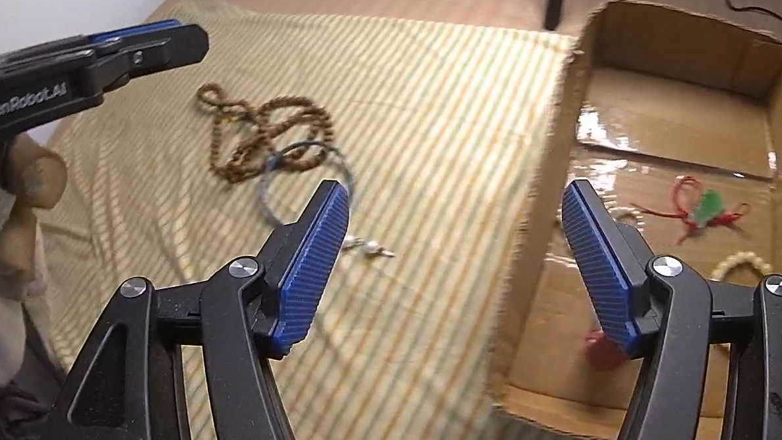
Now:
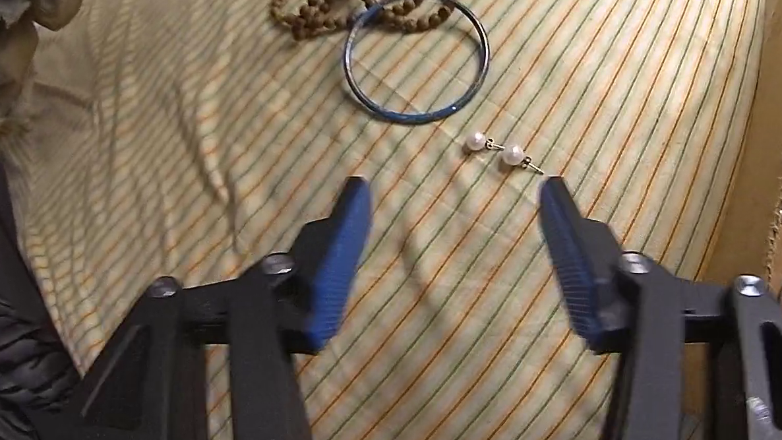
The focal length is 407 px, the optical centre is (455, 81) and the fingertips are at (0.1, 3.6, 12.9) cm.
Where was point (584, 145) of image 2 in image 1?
[422, 232]
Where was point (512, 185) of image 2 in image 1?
[375, 266]
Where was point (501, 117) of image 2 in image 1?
[364, 223]
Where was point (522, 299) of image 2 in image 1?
[390, 338]
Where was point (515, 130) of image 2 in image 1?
[374, 230]
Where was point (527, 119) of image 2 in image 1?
[382, 221]
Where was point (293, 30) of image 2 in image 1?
[228, 177]
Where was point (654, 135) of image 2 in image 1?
[474, 217]
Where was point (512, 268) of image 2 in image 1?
[382, 319]
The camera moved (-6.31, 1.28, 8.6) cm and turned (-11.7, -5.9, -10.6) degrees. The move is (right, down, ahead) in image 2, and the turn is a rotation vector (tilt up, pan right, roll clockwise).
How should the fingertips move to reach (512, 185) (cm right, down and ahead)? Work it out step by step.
Same point in image 1: (375, 266)
Lens distortion: too large to triangulate
Estimated depth ≈ 16.1 cm
Right of the camera = (x − centre x) × depth ÷ focal length = (512 − 455) × 16.1 ÷ 407 = 2.3 cm
Down from the camera = (y − centre y) × depth ÷ focal length = (185 − 81) × 16.1 ÷ 407 = 4.1 cm
Offset = (right, down, depth) − fingertips = (2.3, 4.1, 16.1) − (0.1, 3.6, 12.9) = (2.2, 0.5, 3.2) cm
Between the fingers? no
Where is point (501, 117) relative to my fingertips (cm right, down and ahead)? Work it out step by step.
Same point in image 1: (364, 223)
Lens distortion: too large to triangulate
Estimated depth ≈ 17.7 cm
Right of the camera = (x − centre x) × depth ÷ focal length = (501 − 455) × 17.7 ÷ 407 = 2.0 cm
Down from the camera = (y − centre y) × depth ÷ focal length = (117 − 81) × 17.7 ÷ 407 = 1.6 cm
Offset = (right, down, depth) − fingertips = (2.0, 1.6, 17.7) − (0.1, 3.6, 12.9) = (1.9, -2.0, 4.8) cm
Between the fingers? no
